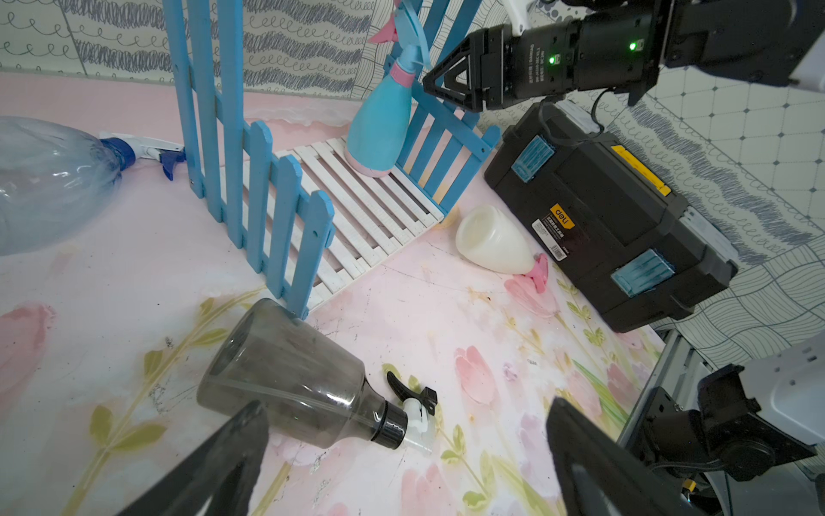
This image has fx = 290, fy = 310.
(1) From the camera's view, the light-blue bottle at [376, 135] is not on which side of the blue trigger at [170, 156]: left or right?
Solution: left
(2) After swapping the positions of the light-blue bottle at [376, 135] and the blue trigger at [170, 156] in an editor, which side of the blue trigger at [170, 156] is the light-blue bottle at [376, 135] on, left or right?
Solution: left
